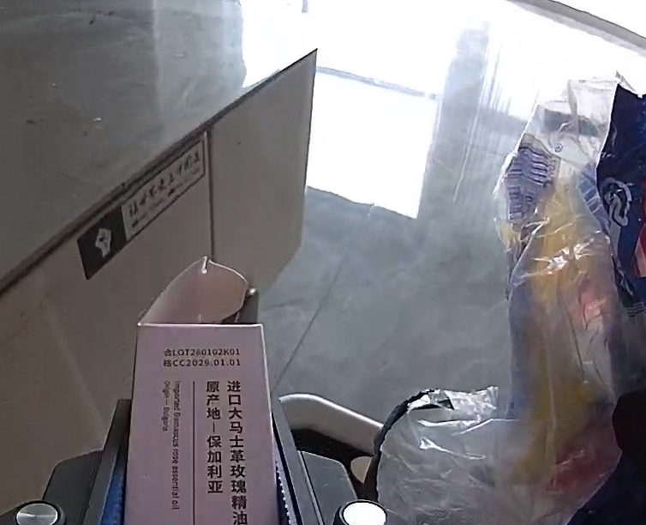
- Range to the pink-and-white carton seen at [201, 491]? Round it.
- 8cm
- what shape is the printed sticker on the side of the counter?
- It's a long, thin rectangle.
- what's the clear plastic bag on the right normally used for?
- It's normally used for holding or carrying things.
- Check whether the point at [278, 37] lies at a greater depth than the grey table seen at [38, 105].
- Yes
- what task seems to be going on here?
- Handling a small product box.
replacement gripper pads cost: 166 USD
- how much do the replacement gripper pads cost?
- The replacement gripper pads cost 166 USD.
